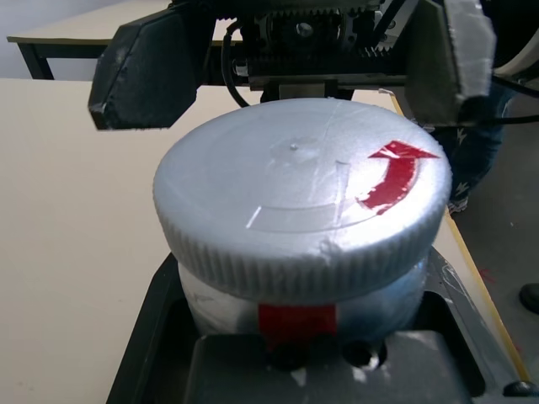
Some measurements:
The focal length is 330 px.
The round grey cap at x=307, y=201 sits 6cm from the camera.
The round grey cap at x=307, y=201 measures 6cm across.
